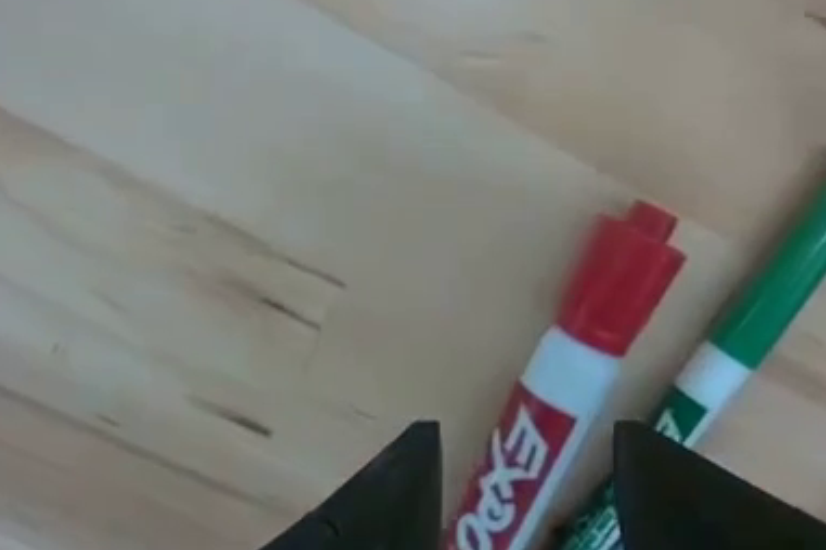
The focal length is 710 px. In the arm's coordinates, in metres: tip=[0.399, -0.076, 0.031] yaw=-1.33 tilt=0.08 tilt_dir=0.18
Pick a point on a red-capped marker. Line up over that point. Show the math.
Red-capped marker: at (556, 427)
Where the gripper would land: (509, 356)
Gap right in the image ≈ 0.009 m
Gap up in the image ≈ -0.010 m
Image right, in the arm's axes = (cos(yaw), sin(yaw)) = (cos(-1.33), sin(-1.33)) = (0.238, -0.971)
Image up, in the arm's axes = (-sin(yaw), cos(yaw)) = (0.971, 0.238)
Move = gap right · image right + gap up · image up = 0.009 · (0.238, -0.971) + (-0.010) · (0.971, 0.238) = (-0.008, -0.011) m
Goal = tip + move = (0.399, -0.076) + (-0.008, -0.011) = (0.391, -0.087) m
Distance to move = √((-0.008)² + (-0.011)²) = 0.014 m
Lined up before the move (within 0.02 m)? 0.014 < 0.02, so yes
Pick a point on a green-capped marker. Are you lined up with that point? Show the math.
Green-capped marker: at (764, 304)
Where the gripper would land: (509, 356)
Gap right in the image ≈ 0.051 m
Gap up in the image ≈ 0.013 m
Image right, in the arm's axes = (cos(yaw), sin(yaw)) = (cos(-1.33), sin(-1.33)) = (0.238, -0.971)
Image up, in the arm's axes = (-sin(yaw), cos(yaw)) = (0.971, 0.238)
Move = gap right · image right + gap up · image up = 0.051 · (0.238, -0.971) + 0.013 · (0.971, 0.238) = (0.025, -0.046) m
Goal = tip + move = (0.399, -0.076) + (0.025, -0.046) = (0.424, -0.122) m
Distance to move = √(0.025² + (-0.046)²) = 0.052 m
Lined up (within 0.02 m)? 0.052 ≥ 0.02, so no
